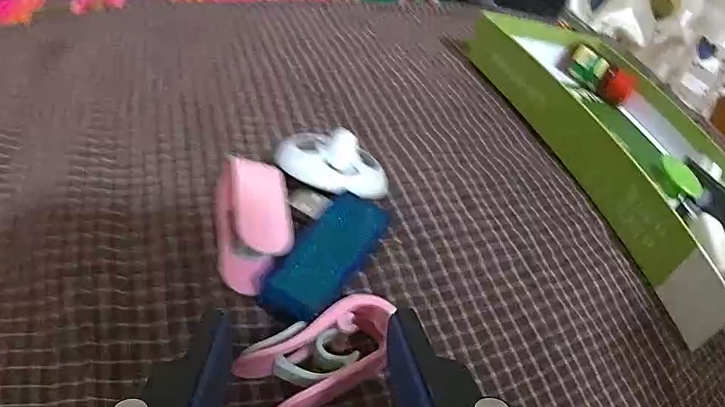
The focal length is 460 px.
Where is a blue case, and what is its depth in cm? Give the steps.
Pixel: (308, 277)
Endpoints: (297, 239), (350, 278)
Span in pixels = √((350 − 297)² + (278 − 239)²) = 66 px
Real span ≈ 2.1 cm
Distance from the camera = focal length × real span / span in pixels = 460 × 2.1 / 66 = 14.6 cm
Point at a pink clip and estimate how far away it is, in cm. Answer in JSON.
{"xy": [255, 230], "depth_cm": 13.6}
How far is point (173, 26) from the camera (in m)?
0.273
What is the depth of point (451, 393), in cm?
8.2
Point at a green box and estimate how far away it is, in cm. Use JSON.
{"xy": [610, 157], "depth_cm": 18.9}
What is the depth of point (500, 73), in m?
0.262
